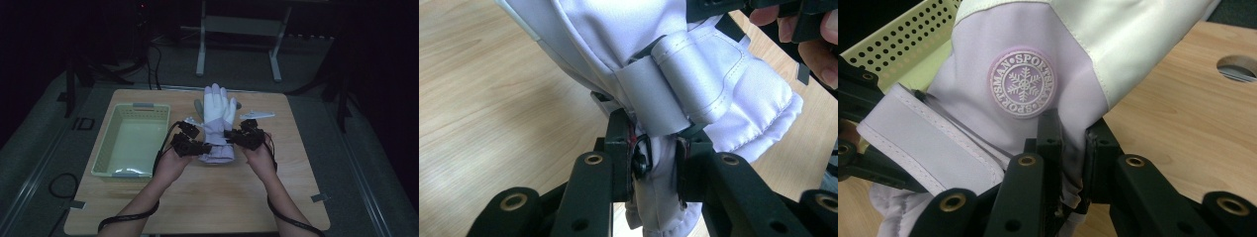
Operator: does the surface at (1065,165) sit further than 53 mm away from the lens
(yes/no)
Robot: Yes.
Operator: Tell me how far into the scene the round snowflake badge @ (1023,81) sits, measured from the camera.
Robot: 91 mm.
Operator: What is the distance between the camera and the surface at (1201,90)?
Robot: 268 mm.
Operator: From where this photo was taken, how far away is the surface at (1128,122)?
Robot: 263 mm.
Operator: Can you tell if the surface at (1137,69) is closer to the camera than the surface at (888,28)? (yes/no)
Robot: Yes.
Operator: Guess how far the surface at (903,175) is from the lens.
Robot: 115 mm.
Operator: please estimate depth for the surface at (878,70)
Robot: 375 mm.
